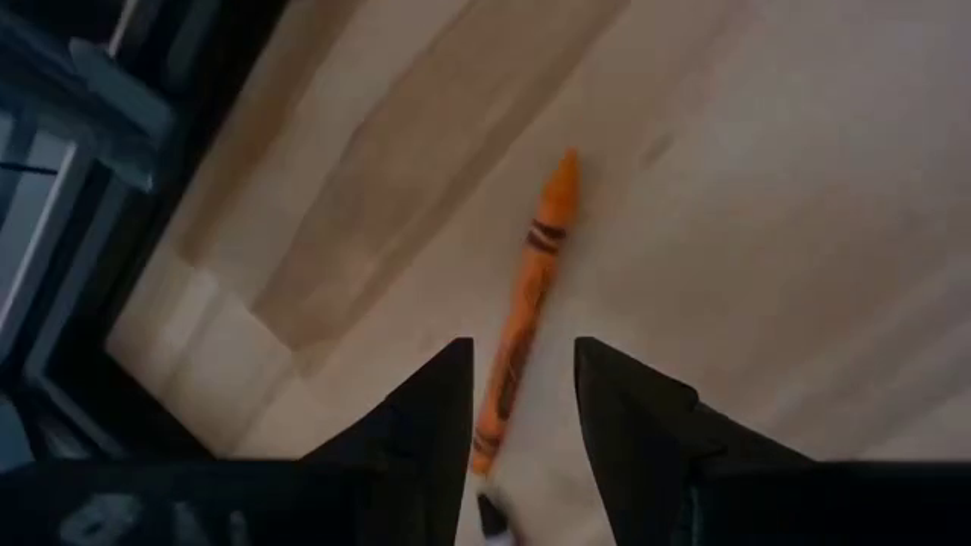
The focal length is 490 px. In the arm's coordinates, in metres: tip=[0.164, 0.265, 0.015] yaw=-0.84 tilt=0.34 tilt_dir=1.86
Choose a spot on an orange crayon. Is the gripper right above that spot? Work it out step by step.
Orange crayon: at (527, 305)
Spot straight below the gripper: (551, 335)
Offset right in the picture ≈ -0.006 m
Offset up in the picture ≈ 0.008 m
Picture right, in the arm's axes = (cos(yaw), sin(yaw)) = (cos(-0.84), sin(-0.84)) = (0.667, -0.745)
Picture up, in the arm's axes = (-sin(yaw), cos(yaw)) = (0.745, 0.667)
Move = offset right × picture right + offset up × picture up = -0.006 × (0.667, -0.745) + 0.008 × (0.745, 0.667) = (0.002, 0.010) m
New position = tip + move = (0.164, 0.265) + (0.002, 0.010) = (0.166, 0.275) m
Length of the move = √(0.002² + 0.010²) = 0.010 m
Lined up (within 0.02 m)? 0.010 < 0.02, so yes
